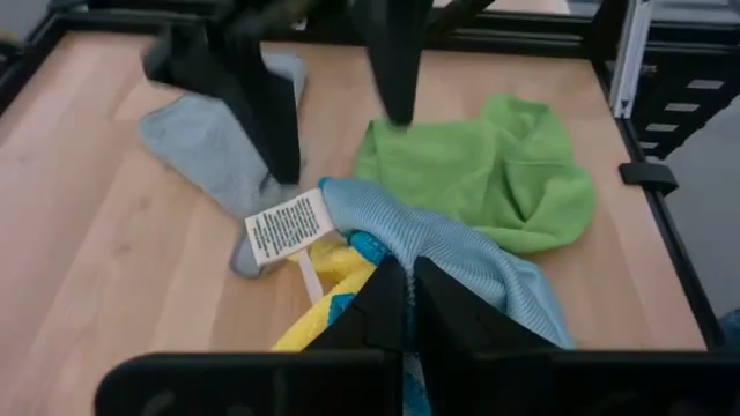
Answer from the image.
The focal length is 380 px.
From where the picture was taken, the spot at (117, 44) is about 49 cm away.
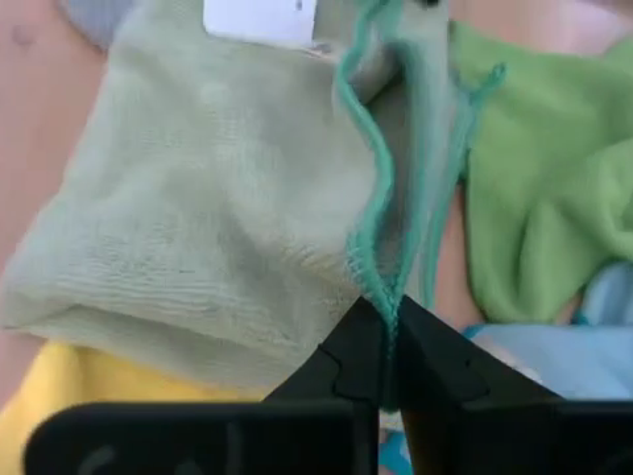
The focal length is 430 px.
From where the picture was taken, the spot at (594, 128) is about 24 cm away.
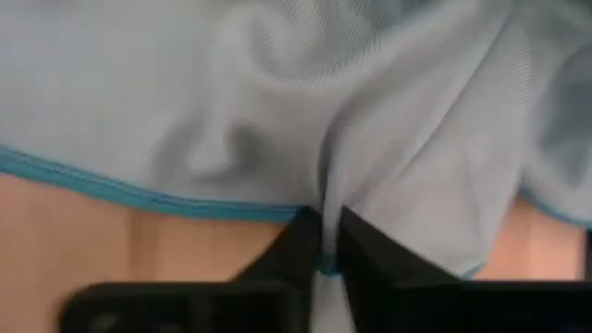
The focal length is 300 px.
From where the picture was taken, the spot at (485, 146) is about 12 cm away.
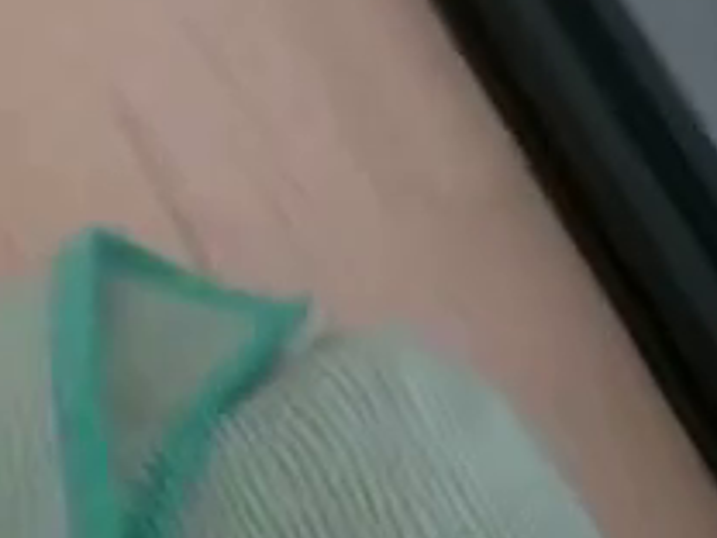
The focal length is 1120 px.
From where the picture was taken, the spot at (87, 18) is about 21 cm away.
